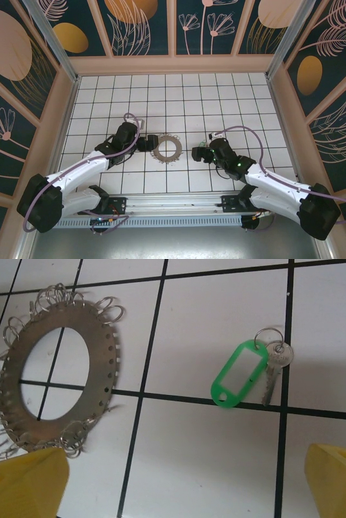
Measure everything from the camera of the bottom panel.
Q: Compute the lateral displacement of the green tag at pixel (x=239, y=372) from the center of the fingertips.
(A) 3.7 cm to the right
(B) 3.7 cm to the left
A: (A) 3.7 cm to the right
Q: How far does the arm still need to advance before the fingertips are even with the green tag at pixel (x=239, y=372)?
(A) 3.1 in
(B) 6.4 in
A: (A) 3.1 in
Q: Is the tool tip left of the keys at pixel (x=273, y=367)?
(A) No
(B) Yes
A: (B) Yes
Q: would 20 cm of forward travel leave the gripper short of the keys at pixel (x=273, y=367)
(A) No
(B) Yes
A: (A) No
